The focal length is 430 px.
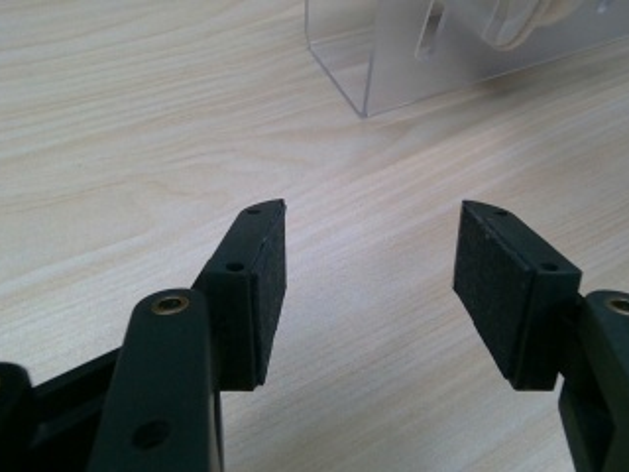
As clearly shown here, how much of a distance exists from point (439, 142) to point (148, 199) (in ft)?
0.438

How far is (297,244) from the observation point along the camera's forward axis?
0.170 metres

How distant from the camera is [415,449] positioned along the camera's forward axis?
0.433 feet

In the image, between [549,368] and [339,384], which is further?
[339,384]

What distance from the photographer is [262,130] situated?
202mm

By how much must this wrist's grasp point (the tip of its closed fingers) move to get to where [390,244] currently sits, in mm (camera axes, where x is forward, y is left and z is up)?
(61, -13, -2)

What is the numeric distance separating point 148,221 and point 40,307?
47 mm

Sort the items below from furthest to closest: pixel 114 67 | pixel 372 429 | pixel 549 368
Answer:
pixel 114 67 > pixel 372 429 > pixel 549 368

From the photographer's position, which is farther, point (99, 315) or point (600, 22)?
point (600, 22)

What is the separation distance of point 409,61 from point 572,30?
0.375 ft

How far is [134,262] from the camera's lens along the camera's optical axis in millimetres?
164

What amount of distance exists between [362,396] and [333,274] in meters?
0.046

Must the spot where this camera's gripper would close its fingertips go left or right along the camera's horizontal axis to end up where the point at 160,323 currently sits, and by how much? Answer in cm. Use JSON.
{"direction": "left", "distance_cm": 4.3}

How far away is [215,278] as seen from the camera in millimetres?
79

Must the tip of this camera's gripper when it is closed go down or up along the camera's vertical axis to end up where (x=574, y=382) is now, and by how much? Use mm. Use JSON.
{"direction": "down", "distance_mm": 24}

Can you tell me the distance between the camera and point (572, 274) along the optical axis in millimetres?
74

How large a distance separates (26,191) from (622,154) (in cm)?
27.4

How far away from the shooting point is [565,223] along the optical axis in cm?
18.0

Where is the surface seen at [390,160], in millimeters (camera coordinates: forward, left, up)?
(195, -35, 35)

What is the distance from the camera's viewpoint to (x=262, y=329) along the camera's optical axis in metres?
0.085

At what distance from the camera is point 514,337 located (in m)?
0.081

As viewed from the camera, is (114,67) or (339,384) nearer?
(339,384)

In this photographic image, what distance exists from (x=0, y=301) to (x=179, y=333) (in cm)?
12.3

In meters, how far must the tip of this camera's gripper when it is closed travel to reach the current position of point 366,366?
0.055

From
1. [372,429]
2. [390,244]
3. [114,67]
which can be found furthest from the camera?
[114,67]

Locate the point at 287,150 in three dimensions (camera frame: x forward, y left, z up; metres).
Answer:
(0.196, 0.012, 0.039)

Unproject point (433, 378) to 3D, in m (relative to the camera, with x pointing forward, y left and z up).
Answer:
(0.144, -0.041, -0.049)
